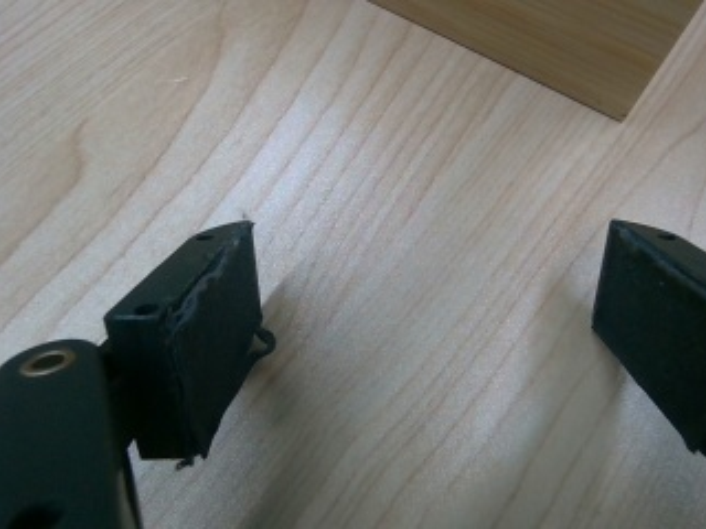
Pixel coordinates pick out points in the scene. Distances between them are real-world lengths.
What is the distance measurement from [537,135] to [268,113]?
7.0 cm

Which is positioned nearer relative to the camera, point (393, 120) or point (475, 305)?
point (475, 305)

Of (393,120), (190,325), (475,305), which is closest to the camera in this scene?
(190,325)

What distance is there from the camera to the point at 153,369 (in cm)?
6.5

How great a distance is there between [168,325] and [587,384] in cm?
7.9

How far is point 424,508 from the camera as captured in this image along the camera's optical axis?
0.288 feet

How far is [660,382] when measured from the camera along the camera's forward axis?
0.236 ft

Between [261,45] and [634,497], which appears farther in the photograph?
[261,45]

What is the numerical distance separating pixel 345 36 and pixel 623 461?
0.413 feet

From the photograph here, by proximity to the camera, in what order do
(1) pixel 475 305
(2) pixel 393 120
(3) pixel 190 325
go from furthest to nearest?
(2) pixel 393 120 > (1) pixel 475 305 > (3) pixel 190 325

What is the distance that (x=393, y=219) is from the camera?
0.112 m

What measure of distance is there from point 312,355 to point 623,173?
0.086 metres

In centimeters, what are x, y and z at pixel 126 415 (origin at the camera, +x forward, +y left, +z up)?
(6.8, 3.1, -2.1)

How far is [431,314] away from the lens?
0.102 metres

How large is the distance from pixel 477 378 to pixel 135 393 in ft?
0.205

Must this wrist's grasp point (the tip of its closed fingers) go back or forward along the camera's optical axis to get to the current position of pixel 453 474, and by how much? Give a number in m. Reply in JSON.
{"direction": "back", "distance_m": 0.022}

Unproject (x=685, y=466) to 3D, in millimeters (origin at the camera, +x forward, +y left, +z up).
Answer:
(86, -64, -39)

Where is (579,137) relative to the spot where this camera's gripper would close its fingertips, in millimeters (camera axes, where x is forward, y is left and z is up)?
(6, -38, 39)

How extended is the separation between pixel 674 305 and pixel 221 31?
5.25 inches

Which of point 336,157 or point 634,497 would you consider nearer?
point 634,497

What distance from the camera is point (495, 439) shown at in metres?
0.091

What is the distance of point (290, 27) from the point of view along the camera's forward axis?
0.455 feet

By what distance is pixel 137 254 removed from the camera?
0.372 ft

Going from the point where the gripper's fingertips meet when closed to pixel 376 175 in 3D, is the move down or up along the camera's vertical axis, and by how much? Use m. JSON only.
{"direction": "up", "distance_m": 0.028}

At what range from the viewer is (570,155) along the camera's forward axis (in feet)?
0.378

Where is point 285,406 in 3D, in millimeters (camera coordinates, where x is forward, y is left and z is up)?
(97, 13, -29)

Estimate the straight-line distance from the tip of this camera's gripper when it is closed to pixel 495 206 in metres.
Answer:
0.025
